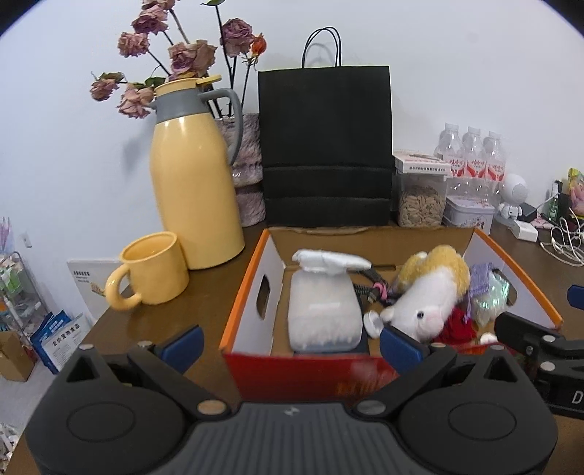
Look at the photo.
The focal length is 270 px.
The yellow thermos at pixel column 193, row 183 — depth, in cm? Around 37.8 cm
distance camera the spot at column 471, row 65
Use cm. Around 40.5 cm
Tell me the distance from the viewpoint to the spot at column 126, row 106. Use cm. Around 34.8 cm
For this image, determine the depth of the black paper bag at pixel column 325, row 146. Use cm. Around 47.8 cm
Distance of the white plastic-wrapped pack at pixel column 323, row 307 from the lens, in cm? Around 23.4 cm
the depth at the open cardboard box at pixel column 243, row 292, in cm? Around 25.6 cm
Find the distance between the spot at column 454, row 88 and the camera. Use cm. Around 44.9 cm
